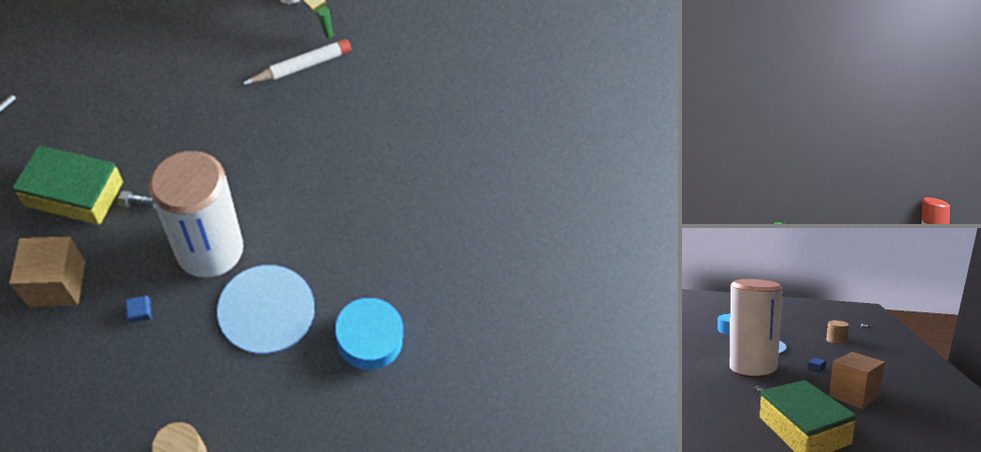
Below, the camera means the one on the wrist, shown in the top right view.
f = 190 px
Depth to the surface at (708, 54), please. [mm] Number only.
120

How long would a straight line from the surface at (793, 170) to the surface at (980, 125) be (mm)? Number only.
135

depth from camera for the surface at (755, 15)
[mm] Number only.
126

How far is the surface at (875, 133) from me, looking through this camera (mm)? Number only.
128

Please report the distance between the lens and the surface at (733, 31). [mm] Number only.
123

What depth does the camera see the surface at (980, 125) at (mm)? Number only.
139

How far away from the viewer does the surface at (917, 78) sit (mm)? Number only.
136

